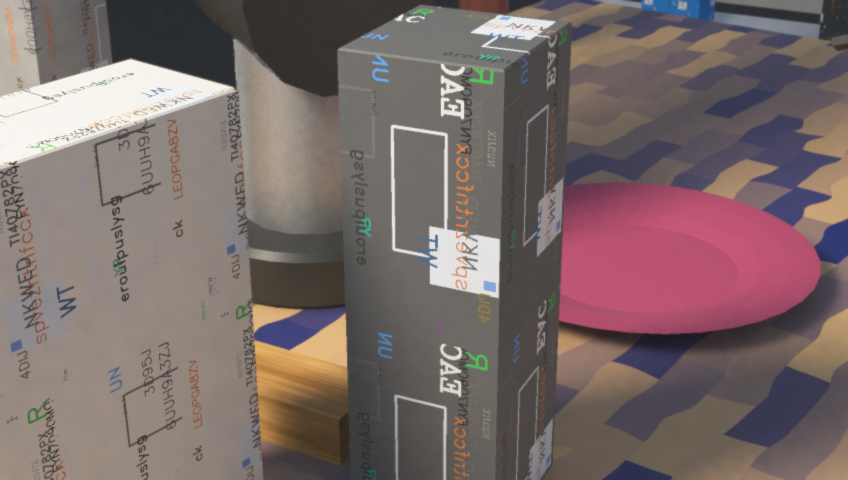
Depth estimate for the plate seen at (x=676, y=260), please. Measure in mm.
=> Approx. 791 millimetres.
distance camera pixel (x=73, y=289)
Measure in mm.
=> Approx. 446 millimetres.
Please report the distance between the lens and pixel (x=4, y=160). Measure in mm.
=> Approx. 415 millimetres.
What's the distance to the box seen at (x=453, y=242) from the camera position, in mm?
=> Approx. 493 millimetres.
